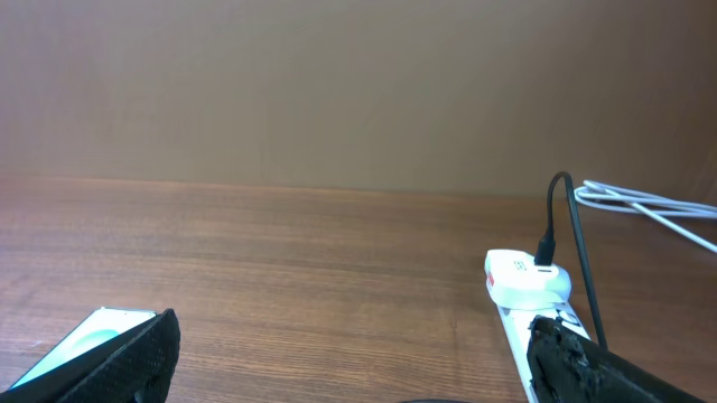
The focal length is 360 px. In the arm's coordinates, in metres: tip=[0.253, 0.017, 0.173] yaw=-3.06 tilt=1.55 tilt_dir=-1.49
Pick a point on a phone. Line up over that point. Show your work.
Phone: at (108, 322)
Spot straight below the gripper: below the image
Gap right in the image ≈ -0.231 m
Gap up in the image ≈ 0.183 m
Image right, in the arm's axes = (cos(yaw), sin(yaw)) = (cos(-3.06), sin(-3.06)) = (-0.997, -0.082)
Image up, in the arm's axes = (-sin(yaw), cos(yaw)) = (0.082, -0.997)
Move = gap right × image right + gap up × image up = -0.231 × (-0.997, -0.082) + 0.183 × (0.082, -0.997) = (0.245, -0.164) m
Target = tip + move = (0.253, 0.017) + (0.245, -0.164) = (0.498, -0.147) m
Distance to move = √(0.245² + (-0.164)²) = 0.295 m
Already lined up (within 0.02 m)? 0.295 ≥ 0.02, so no
